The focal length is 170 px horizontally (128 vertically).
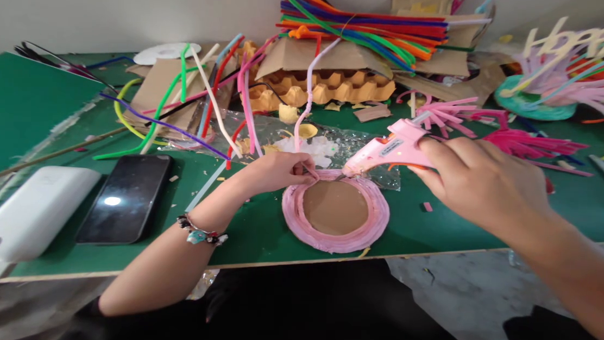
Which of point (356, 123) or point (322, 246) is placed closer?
point (322, 246)

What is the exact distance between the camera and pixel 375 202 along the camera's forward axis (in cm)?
24.5

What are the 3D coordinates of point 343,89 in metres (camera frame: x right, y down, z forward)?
(0.073, -0.195, 0.338)

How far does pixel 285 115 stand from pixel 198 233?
0.260m

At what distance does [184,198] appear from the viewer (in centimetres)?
22.8

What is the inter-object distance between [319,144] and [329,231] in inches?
7.20

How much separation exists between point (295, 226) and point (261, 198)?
0.070 meters

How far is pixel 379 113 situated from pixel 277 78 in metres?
0.229

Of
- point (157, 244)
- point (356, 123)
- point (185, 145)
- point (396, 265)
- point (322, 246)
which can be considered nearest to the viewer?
point (157, 244)

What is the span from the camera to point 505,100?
0.400m

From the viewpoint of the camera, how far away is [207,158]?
10.60 inches

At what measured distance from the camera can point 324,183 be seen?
26.1 cm

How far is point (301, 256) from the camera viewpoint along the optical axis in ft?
0.677

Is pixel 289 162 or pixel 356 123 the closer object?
pixel 289 162

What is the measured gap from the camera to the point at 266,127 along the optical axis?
0.308 metres

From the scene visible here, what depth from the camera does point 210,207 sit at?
0.160 m

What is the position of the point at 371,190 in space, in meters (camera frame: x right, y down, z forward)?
(0.098, 0.040, 0.256)

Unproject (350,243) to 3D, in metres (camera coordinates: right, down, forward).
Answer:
(0.058, 0.119, 0.210)

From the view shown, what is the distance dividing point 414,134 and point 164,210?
0.321 metres

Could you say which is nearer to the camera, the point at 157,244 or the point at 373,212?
the point at 157,244

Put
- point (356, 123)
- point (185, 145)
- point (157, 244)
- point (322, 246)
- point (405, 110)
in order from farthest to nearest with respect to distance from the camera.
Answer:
1. point (405, 110)
2. point (356, 123)
3. point (185, 145)
4. point (322, 246)
5. point (157, 244)

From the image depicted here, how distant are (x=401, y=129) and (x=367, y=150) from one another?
42mm

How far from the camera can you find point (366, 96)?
0.358 metres
